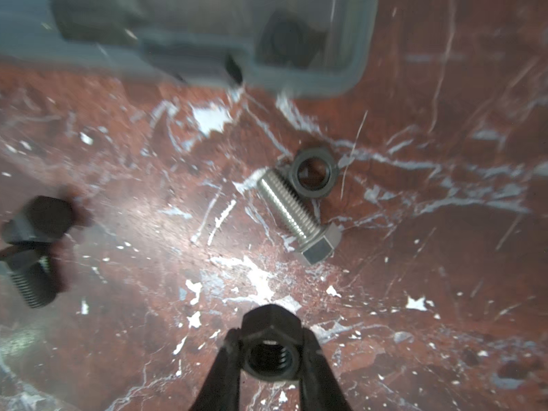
### point <523, 90> or point <125, 362> nearer to camera
Point <523, 90>

### When you look at this picture and think about how far things are from the camera, which would you say is nearer, point <482, 382> or point <5, 26>?
Point <5, 26>

### is point <14, 343> behind point <159, 17> depth-wise
True or false?
True

### Where along the depth axis is point <261, 280>, counting from the camera? Roughly is fine.
~6 inches

### How far is point <482, 382> located from point <261, 280>? Roughly is fine.
~6 inches

